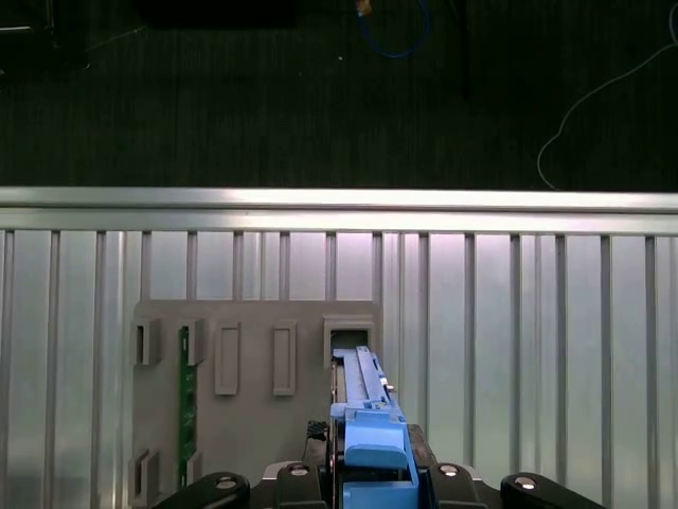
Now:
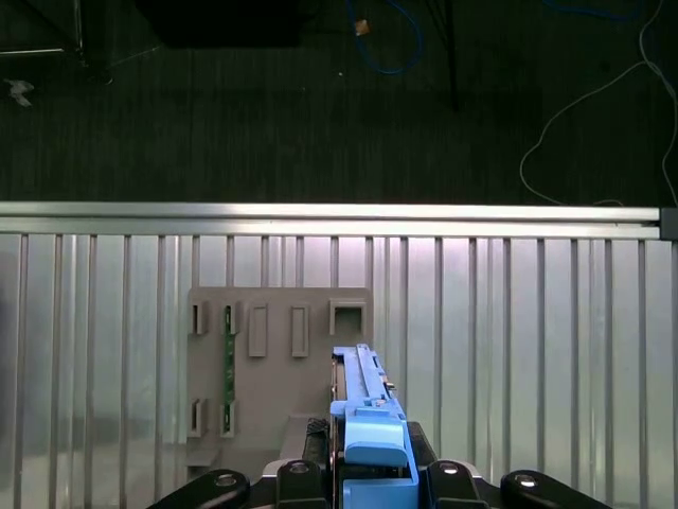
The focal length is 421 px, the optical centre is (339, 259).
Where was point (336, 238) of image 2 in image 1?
[333, 234]
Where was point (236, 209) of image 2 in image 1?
[201, 196]
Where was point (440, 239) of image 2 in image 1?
[471, 235]
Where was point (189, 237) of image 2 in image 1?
[137, 233]
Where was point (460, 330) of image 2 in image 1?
[498, 357]
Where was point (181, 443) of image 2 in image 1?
[124, 507]
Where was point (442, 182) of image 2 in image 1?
[452, 177]
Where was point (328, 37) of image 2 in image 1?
[327, 17]
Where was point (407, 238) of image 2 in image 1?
[428, 234]
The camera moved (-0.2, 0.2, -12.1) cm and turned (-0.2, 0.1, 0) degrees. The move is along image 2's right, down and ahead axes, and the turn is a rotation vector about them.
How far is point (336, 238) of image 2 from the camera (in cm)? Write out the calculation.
Match in image 1: (333, 234)
Lens distortion: small
Corrected for the turn = (333, 234) rotated by (0.2, -0.1, 0) degrees = (332, 233)
Shift in y = 233 - 238 = -5 px, too small to triangulate
Depth by eye ≈ 48.2 cm
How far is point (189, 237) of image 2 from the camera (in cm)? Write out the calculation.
Match in image 1: (137, 233)
Lens distortion: small
Corrected for the turn = (137, 233) rotated by (0.2, -0.1, 0) degrees = (136, 232)
Shift in x = 136 - 189 = -53 px
Pixels from centre = 136 - 339 = -203 px
Depth = (focal length · move right - pixels from centre · move ahead) / shift = (421 · (-0.2) - (-203) · (-12.1)) / (-53) = (-84.2 - 2456.3) / (-53) = -2540.5 / (-53) = 47.9 cm
